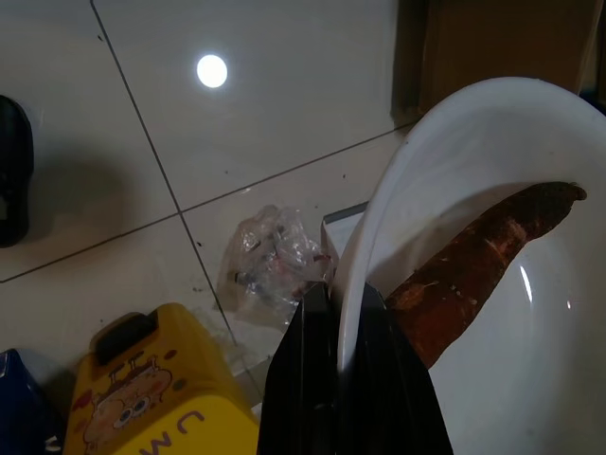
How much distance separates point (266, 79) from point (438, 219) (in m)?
0.56

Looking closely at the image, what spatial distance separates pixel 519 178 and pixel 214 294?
60.5cm

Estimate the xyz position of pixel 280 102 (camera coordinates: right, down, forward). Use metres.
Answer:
(-0.038, -0.201, 0.652)

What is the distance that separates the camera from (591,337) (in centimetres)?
16.3

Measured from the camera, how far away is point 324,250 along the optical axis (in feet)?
2.37

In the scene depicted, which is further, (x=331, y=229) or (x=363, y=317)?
(x=331, y=229)

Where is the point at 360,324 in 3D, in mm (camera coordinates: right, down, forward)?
(12, 21, 79)

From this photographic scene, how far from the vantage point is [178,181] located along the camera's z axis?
0.62m

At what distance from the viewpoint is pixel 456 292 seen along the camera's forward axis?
11.1cm

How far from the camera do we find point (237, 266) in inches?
26.63

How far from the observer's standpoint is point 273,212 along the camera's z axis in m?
0.68

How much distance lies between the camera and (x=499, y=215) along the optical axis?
0.14 meters

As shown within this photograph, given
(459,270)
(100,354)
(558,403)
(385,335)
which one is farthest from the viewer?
(100,354)

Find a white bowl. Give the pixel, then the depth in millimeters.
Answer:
(493, 378), 153 millimeters

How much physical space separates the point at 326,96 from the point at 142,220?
0.38 meters

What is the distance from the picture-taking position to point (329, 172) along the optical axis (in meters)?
0.72

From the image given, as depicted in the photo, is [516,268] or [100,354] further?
[100,354]

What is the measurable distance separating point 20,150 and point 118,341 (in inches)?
12.03
